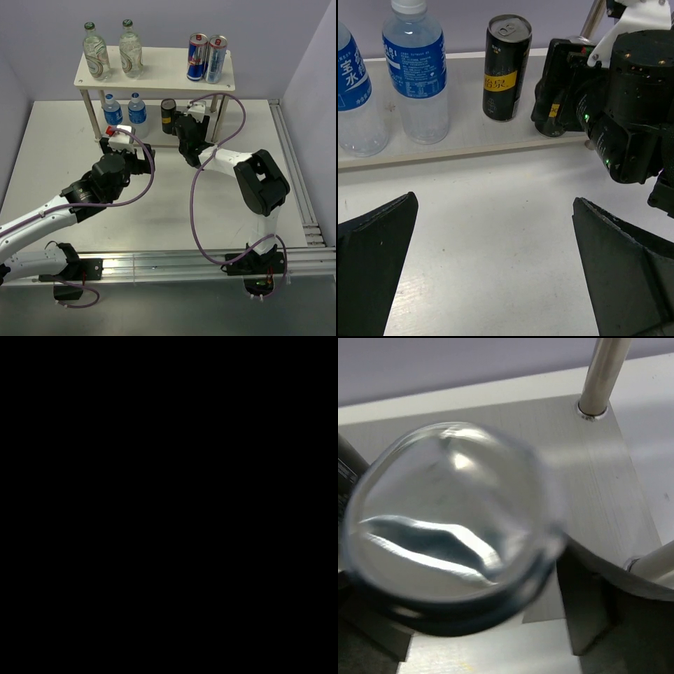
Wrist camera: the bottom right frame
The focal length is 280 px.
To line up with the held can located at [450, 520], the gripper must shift left.
